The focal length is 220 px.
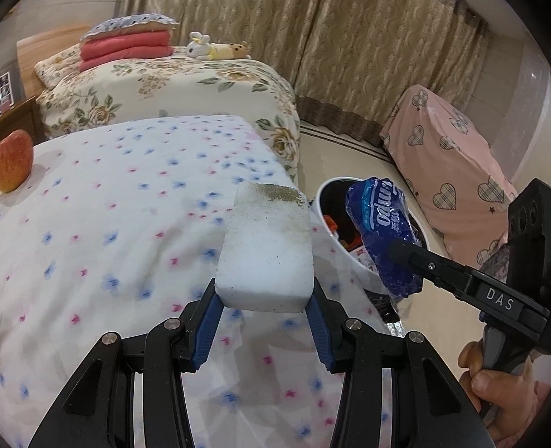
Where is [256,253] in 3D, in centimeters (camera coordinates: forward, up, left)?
(10.6, -1.4, 0.9)

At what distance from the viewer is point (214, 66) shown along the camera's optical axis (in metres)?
0.759

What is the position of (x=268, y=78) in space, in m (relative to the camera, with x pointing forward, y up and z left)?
(0.805, 0.624, 0.021)

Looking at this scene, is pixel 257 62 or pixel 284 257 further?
pixel 257 62

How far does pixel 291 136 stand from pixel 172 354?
845 millimetres

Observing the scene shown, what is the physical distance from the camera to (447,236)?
1.129 m

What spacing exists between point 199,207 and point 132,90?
88.2cm

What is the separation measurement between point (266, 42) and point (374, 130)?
4.226 feet

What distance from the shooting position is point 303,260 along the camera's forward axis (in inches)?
4.29

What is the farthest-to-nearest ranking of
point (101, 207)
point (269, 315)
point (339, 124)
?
point (339, 124) > point (101, 207) > point (269, 315)

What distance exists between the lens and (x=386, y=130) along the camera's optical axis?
5.852ft

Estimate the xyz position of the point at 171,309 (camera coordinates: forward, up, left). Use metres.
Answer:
(0.130, -0.058, 0.070)

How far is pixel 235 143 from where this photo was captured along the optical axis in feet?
0.968

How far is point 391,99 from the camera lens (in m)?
1.619

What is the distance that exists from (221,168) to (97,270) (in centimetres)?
17.3

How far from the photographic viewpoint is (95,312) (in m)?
0.107

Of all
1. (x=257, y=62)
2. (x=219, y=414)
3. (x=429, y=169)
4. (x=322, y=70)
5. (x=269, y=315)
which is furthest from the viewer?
(x=322, y=70)

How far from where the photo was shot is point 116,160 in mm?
220

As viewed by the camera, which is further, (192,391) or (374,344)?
(192,391)

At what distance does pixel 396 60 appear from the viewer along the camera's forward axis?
1333 millimetres

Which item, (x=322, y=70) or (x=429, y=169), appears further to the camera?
(x=322, y=70)

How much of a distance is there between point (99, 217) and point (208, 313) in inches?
6.39

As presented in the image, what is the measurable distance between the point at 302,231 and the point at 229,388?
0.345 ft
